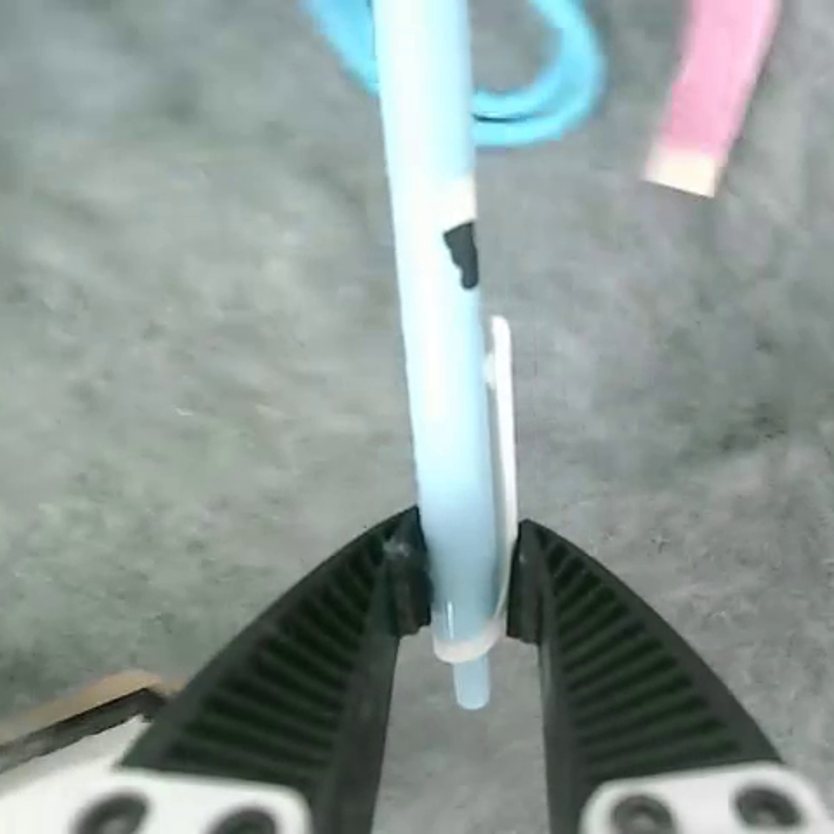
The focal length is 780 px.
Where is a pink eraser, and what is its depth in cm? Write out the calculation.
Location: (727, 33)
Endpoints: (674, 82), (747, 100)
Size in the image = sqrt((747 - 674)^2 + (100 - 82)^2) = 75 px
True size: about 1.7 cm
Depth = focal length * true size / size in the image = 780 * 1.7 / 75 = 17.7 cm
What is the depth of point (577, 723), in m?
0.090
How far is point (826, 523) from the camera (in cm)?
22.7
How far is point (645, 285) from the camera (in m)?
0.203
